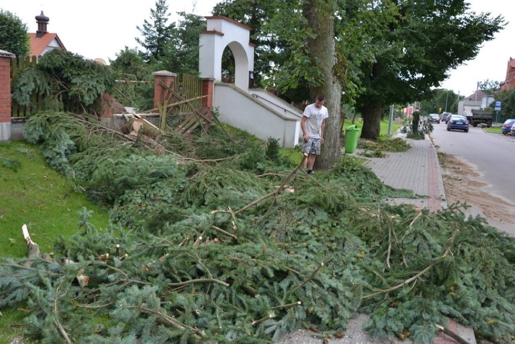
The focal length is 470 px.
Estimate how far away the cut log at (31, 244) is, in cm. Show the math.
Edges: (25, 224), (34, 258)
Real span ≈ 36.8 cm
Apparent span = √((34 − 25)² + (258 − 224)²) = 35 px
Distance from the camera = focal length × real span / apparent span = 470 × 36.8 / 35 = 494.2 cm
